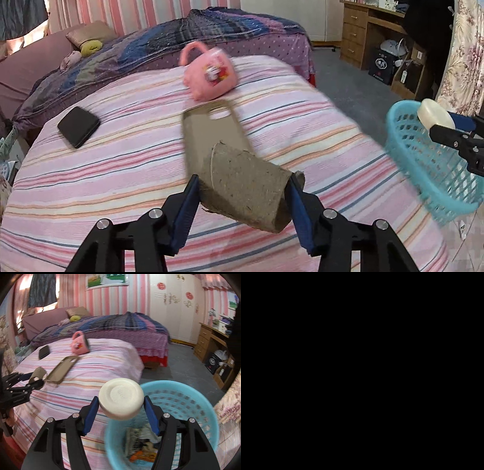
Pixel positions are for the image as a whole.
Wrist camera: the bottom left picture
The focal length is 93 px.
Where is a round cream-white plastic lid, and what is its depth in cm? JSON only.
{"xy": [121, 398], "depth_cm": 10.4}
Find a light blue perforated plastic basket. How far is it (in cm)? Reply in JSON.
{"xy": [177, 399], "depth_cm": 21.8}
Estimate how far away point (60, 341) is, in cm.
48.1
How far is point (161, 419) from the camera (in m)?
0.069
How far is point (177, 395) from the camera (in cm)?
21.6
